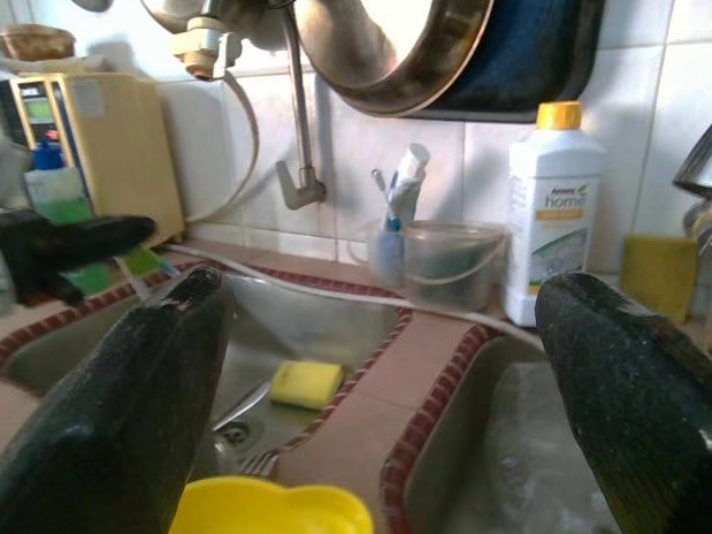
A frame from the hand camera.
Please report the distance between the lens and the spot at pixel (663, 96). No need to be exact. 18in
10in: is the spot at pixel (295, 82) farther than that from the camera? Yes or no? yes
How much distance lies between the spot at pixel (334, 322) and the spot at pixel (379, 86), point to point? No need to be exact. 12in
Check whether the distance from the camera to the spot at pixel (334, 322) exceeds 60in. Yes or no? no
Tell me the distance between the spot at pixel (663, 96) and the spot at pixel (506, 433). No need to be exact. 15in
What's the range from the camera to the spot at pixel (200, 406)? No need to be exact. 3in
distance camera the spot at pixel (668, 285)
No need to be exact. 19in
